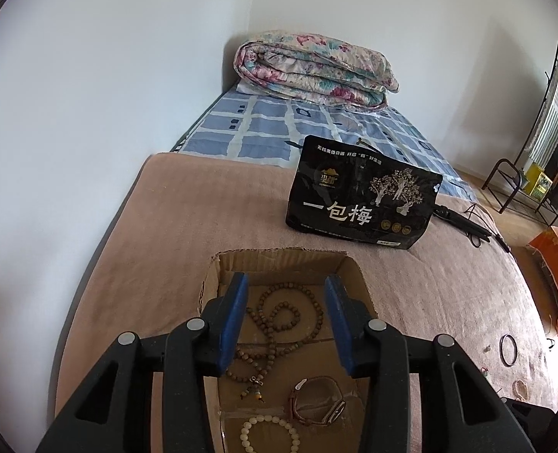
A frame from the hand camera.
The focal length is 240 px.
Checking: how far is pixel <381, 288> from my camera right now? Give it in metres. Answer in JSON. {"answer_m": 0.323}
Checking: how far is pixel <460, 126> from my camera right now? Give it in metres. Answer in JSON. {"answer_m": 1.371}
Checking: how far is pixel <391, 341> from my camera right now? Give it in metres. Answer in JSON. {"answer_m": 0.066}
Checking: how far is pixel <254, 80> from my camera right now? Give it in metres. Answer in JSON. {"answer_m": 0.853}
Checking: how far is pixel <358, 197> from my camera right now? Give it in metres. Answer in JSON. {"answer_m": 0.338}
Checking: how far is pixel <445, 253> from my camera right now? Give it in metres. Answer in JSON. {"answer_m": 0.398}
